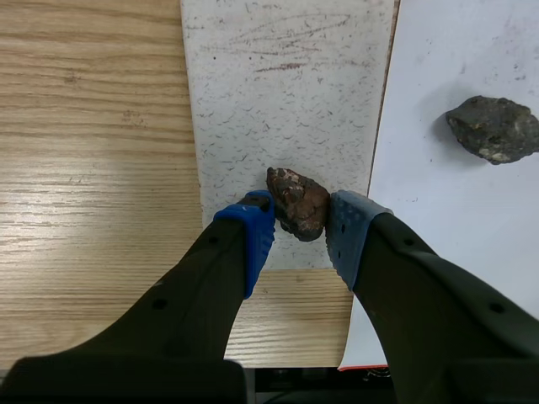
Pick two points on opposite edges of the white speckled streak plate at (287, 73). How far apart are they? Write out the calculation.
Real size ≈ 5.9 cm
Edge pixels: (193, 112), (378, 112)
Size in the image = 378 − 193 = 185 px
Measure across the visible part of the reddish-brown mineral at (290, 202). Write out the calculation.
Real size ≈ 2.4 cm
Edge pixels: (271, 194), (326, 219)
Size in the image = √((326 − 271)² + (219 − 194)²) = 60 px
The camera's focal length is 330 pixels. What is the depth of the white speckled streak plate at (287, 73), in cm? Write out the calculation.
Distance from the camera = focal length × real size / size in the image = 330 × 5.9 / 185 = 10.5 cm
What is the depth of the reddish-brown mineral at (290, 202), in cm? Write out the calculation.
Distance from the camera = focal length × real size / size in the image = 330 × 2.4 / 60 = 13.2 cm
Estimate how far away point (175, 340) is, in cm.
6.8
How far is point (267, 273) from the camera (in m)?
0.149
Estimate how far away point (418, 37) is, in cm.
10.5
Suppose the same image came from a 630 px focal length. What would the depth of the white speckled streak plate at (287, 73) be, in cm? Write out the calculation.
Distance from the camera = focal length × real size / size in the image = 630 × 5.9 / 185 = 20.1 cm
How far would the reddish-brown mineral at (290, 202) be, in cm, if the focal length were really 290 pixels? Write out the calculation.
Distance from the camera = focal length × real size / size in the image = 290 × 2.4 / 60 = 11.6 cm
